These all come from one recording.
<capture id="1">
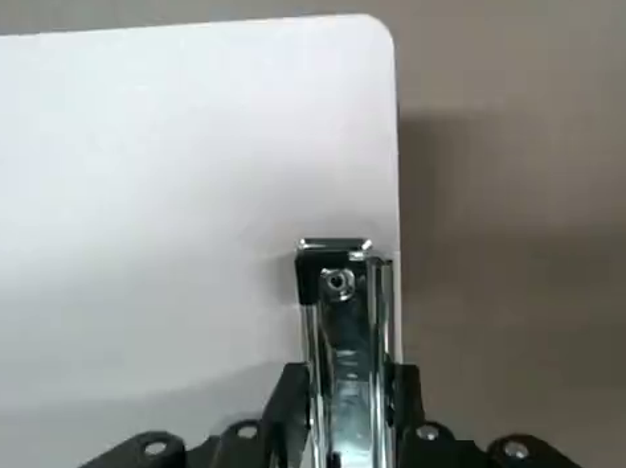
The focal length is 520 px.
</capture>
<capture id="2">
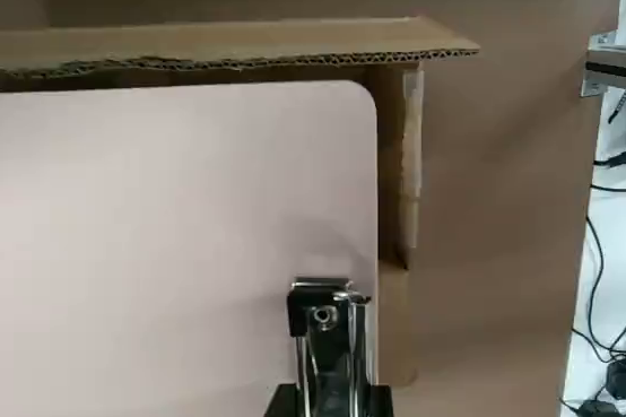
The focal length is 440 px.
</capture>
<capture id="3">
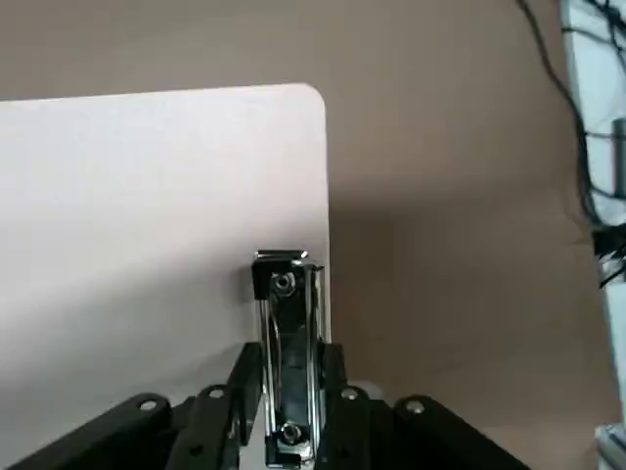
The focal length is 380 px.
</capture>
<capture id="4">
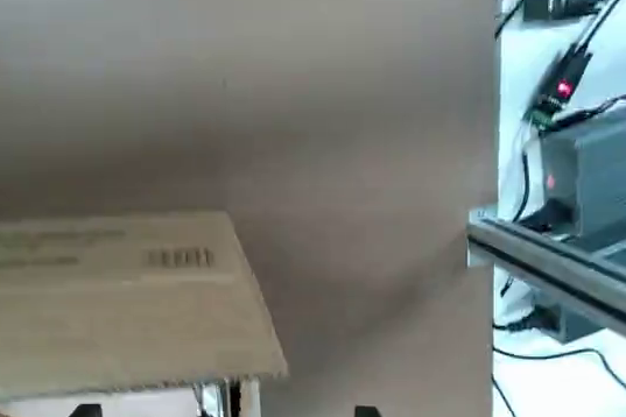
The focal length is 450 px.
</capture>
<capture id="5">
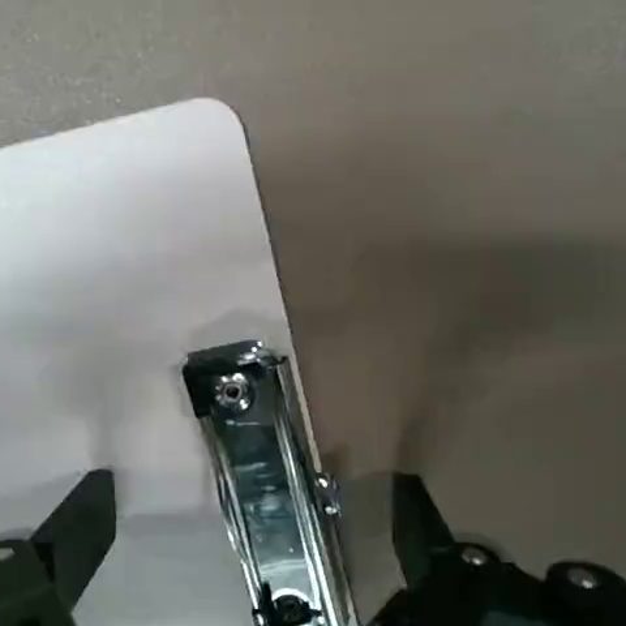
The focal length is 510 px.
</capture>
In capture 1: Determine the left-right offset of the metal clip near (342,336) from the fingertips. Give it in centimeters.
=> 0.3 centimetres to the left.
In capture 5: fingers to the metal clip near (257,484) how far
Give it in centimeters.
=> About 1.9 centimetres.
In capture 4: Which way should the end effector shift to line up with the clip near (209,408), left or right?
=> Left.
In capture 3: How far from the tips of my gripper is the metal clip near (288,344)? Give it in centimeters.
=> About 1.1 centimetres.
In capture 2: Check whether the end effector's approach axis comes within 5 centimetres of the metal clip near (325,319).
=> Yes.
